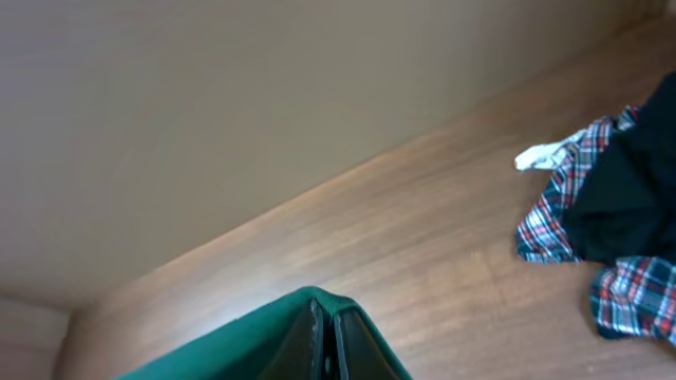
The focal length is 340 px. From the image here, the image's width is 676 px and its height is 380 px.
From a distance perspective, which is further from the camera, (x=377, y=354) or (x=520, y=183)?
(x=520, y=183)

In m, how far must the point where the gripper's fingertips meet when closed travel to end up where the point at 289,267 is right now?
0.632

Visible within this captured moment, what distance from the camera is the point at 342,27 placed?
50.0 cm

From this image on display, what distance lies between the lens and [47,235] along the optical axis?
712 millimetres

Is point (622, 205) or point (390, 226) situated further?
point (390, 226)

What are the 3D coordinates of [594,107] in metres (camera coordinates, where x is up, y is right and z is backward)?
(0.141, 0.447, -0.584)

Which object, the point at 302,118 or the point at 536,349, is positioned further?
the point at 302,118

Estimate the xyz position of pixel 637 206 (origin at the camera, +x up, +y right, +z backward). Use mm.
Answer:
(-21, 363, -407)

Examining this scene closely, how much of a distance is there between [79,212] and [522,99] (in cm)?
89.9

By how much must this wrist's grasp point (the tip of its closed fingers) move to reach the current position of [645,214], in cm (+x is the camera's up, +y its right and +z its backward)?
(0.4, 37.2, -31.1)

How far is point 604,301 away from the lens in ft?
1.401

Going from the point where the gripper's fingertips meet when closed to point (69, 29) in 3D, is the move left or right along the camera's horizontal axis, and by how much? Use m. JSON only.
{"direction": "left", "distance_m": 0.331}

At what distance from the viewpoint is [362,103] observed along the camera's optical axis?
0.622 m

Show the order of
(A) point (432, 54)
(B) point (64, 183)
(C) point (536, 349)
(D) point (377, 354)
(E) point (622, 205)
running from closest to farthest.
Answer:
(D) point (377, 354), (E) point (622, 205), (C) point (536, 349), (A) point (432, 54), (B) point (64, 183)

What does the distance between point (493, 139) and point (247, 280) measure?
57.6cm

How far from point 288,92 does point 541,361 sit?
535 millimetres

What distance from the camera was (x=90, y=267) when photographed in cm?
83.3

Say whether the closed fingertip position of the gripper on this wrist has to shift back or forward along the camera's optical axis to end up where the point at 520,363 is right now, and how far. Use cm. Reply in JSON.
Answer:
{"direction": "forward", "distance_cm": 36.1}

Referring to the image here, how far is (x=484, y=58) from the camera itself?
600mm

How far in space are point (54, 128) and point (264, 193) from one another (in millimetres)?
379

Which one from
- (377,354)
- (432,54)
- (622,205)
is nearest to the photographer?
(377,354)

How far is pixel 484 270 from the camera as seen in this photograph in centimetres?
53.4

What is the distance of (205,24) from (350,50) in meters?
0.211

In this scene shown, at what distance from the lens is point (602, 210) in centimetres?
43.3

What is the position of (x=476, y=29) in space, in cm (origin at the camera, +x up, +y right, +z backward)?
(25.9, 23.0, -55.0)

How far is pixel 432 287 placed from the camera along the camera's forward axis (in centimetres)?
55.8

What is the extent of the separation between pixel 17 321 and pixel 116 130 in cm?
70.4
